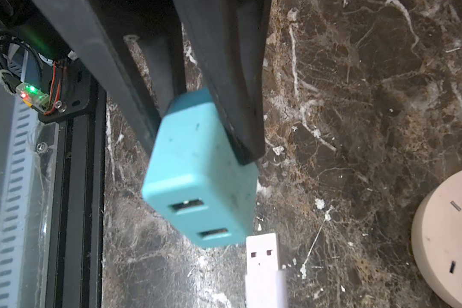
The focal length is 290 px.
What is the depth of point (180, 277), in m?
0.26
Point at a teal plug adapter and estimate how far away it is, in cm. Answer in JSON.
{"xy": [201, 179], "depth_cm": 8.6}
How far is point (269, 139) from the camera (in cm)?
28.3
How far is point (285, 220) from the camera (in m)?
0.26
